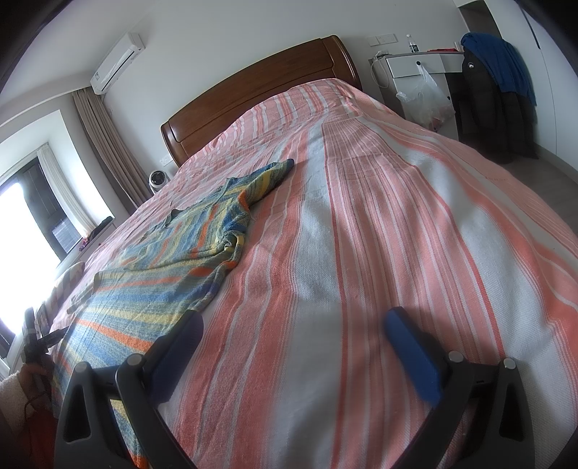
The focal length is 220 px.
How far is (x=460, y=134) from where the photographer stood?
3.625 ft

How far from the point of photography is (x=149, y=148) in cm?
196.3

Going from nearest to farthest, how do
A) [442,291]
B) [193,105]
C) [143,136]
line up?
[442,291], [193,105], [143,136]

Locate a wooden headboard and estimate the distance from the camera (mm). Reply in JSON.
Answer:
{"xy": [260, 86], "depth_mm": 1372}

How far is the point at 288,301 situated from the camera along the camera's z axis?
0.12 m

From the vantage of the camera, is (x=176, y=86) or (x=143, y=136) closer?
(x=176, y=86)

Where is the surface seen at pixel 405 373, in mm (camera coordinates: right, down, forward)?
(45, 50, 69)

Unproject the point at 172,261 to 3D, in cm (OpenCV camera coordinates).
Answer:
(-13.9, 1.7, 23.3)

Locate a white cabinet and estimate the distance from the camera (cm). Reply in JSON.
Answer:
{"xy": [415, 79], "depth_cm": 86.9}

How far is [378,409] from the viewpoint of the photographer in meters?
0.06

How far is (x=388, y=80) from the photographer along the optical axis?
1.02 metres

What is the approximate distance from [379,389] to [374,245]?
8.3 centimetres

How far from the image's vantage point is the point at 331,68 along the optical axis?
1.20 m

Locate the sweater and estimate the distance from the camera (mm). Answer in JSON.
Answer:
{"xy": [163, 266], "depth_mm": 236}

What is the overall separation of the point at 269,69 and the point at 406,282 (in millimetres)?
1823

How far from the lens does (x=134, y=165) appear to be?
6.712 ft

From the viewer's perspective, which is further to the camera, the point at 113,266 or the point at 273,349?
the point at 113,266

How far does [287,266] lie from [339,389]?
8.4cm

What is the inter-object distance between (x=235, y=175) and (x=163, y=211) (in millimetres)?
272

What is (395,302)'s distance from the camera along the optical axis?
0.10 m
